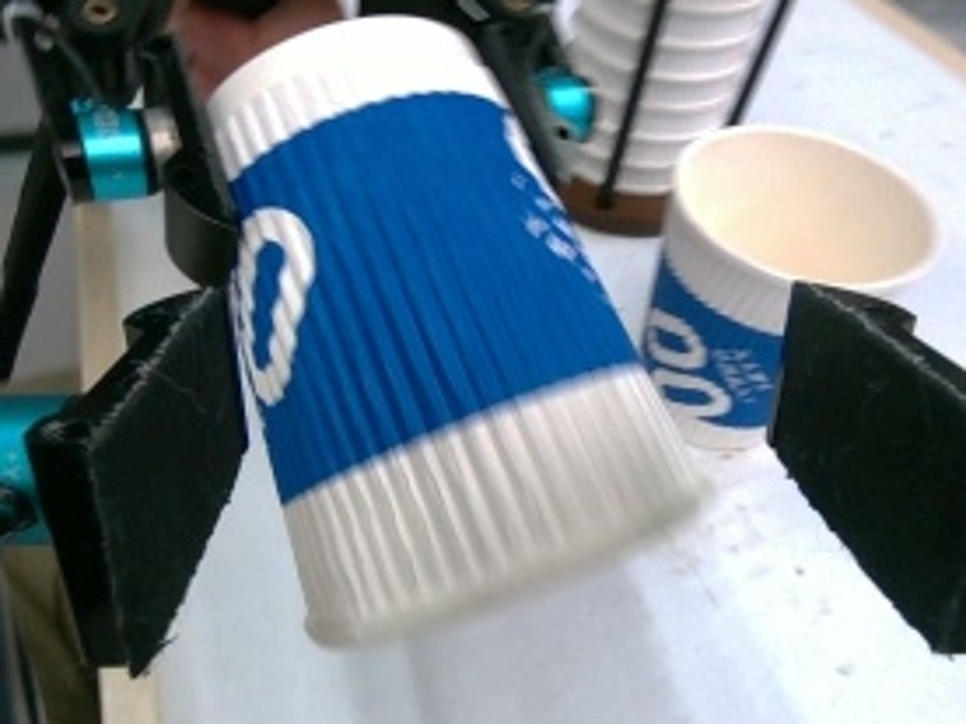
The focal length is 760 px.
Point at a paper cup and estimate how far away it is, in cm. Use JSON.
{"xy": [481, 459], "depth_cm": 10.4}
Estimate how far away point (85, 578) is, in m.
0.07
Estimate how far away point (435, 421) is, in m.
0.10
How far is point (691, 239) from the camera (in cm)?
21.9
